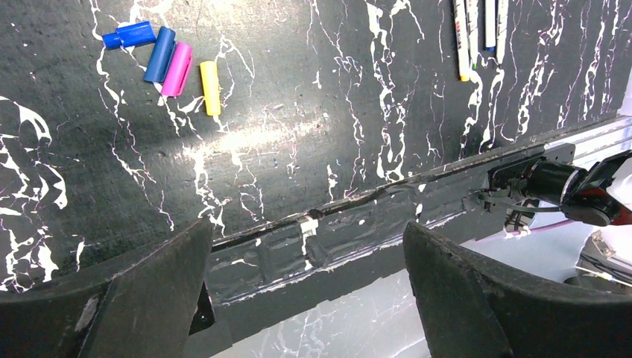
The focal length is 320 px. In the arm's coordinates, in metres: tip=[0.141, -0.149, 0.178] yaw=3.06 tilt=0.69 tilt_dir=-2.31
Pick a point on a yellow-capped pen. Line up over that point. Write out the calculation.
Yellow-capped pen: at (209, 65)
Going straight down, the gripper lands at: (225, 147)
Error right in the image ≈ -0.010 m
Error up in the image ≈ 0.069 m
Image right, in the arm's axes = (cos(yaw), sin(yaw)) = (cos(3.06), sin(3.06)) = (-0.997, 0.082)
Image up, in the arm's axes = (-sin(yaw), cos(yaw)) = (-0.082, -0.997)
Move = error right × image right + error up × image up = -0.010 × (-0.997, 0.082) + 0.069 × (-0.082, -0.997) = (0.004, -0.070) m
Goal = tip + move = (0.141, -0.149) + (0.004, -0.070) = (0.145, -0.219) m
Distance to move = √(0.004² + (-0.070)²) = 0.070 m
Lined up before moving (within 0.02 m)? 0.070 ≥ 0.02, so no
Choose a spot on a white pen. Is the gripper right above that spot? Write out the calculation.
White pen: at (463, 41)
Going straight down, the gripper lands at: (225, 147)
Error right in the image ≈ 0.273 m
Error up in the image ≈ 0.097 m
Image right, in the arm's axes = (cos(yaw), sin(yaw)) = (cos(3.06), sin(3.06)) = (-0.997, 0.082)
Image up, in the arm's axes = (-sin(yaw), cos(yaw)) = (-0.082, -0.997)
Move = error right × image right + error up × image up = 0.273 × (-0.997, 0.082) + 0.097 × (-0.082, -0.997) = (-0.280, -0.074) m
Goal = tip + move = (0.141, -0.149) + (-0.280, -0.074) = (-0.139, -0.223) m
Distance to move = √((-0.280)² + (-0.074)²) = 0.290 m
Lined up (within 0.02 m)? 0.290 ≥ 0.02, so no
